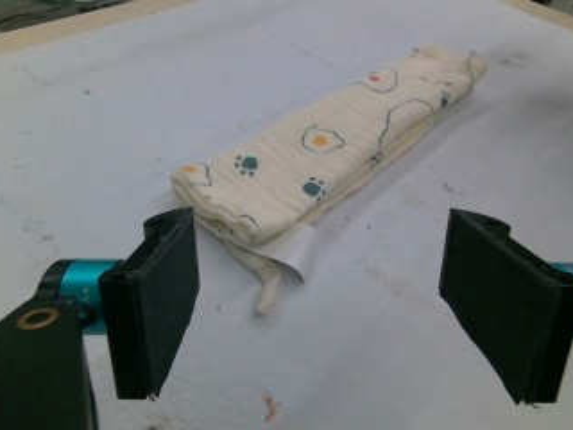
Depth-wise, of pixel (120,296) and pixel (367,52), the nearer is pixel (120,296).
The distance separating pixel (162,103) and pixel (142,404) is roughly 22.2 cm.
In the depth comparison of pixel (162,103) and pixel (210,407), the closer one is pixel (210,407).
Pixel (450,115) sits 33.4 cm from the camera.
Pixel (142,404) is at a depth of 16.6 cm.
